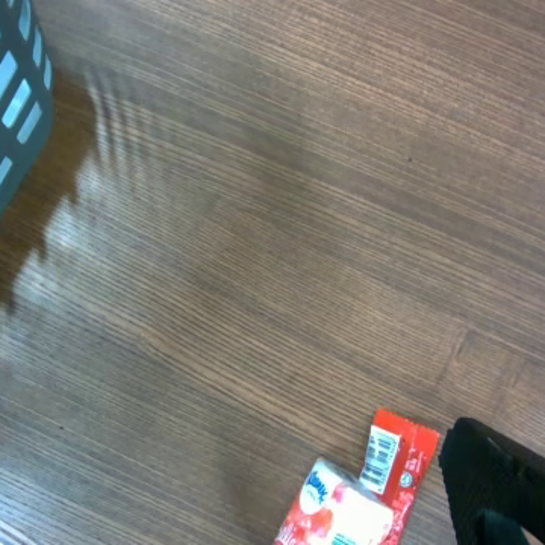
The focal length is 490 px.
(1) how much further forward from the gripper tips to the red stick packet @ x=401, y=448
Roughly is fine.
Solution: approximately 13 centimetres
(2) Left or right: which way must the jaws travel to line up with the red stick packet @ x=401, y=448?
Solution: right
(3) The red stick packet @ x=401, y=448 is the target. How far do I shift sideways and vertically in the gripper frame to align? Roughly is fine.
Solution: right by 11 centimetres, then down by 13 centimetres
